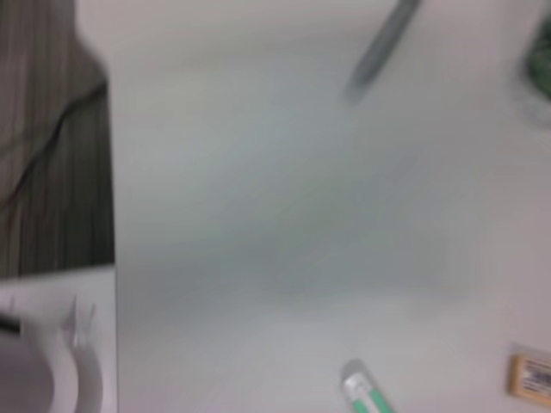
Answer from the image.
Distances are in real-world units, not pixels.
How far is the spot at pixel (180, 383) to the spot at pixel (273, 190)? -> 0.135 m
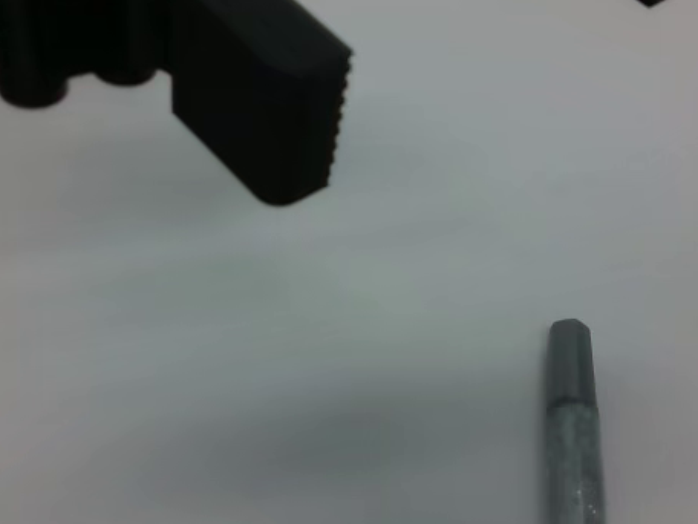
How far is the spot at pixel (238, 391) to the spot at pixel (146, 206)? -> 0.095 m
